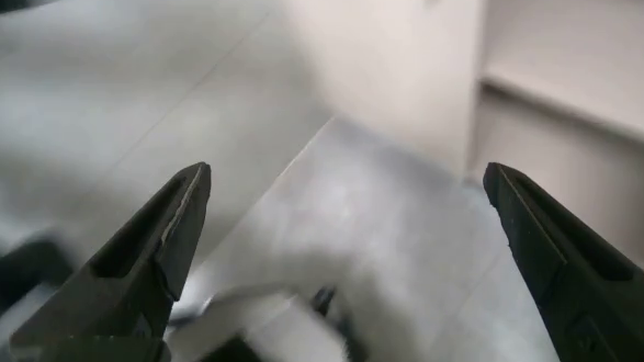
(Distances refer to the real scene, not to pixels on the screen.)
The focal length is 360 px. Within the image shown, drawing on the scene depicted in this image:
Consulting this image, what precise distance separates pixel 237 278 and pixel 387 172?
465 mm

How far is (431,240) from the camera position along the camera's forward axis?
80.8 cm

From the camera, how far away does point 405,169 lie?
35.64 inches

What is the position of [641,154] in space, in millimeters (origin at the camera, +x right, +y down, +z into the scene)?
(575, -48, 643)

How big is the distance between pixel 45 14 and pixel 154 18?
142 millimetres

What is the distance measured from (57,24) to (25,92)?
0.360 ft

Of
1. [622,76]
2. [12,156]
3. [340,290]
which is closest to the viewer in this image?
[622,76]

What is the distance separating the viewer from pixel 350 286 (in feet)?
2.685

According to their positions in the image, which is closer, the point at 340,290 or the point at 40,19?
the point at 40,19

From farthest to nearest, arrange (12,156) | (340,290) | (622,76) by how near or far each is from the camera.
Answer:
(340,290), (12,156), (622,76)

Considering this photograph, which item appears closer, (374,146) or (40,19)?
(40,19)

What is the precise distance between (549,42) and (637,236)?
0.370 meters

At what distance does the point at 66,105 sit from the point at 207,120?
0.819ft

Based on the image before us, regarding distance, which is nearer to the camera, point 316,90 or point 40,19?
point 40,19

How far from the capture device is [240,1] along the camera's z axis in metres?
0.650

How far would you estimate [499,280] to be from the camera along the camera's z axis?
28.75 inches

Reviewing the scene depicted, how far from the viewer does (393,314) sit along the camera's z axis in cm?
76.3

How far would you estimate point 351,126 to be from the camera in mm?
1010

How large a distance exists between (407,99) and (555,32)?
0.229m

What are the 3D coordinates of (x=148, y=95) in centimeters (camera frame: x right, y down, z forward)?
(-30.5, -15.0, 63.8)

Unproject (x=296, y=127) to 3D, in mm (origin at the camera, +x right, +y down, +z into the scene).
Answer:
(-65, -140, 953)

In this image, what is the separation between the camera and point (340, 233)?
884 millimetres

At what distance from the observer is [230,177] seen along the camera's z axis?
88.9 cm
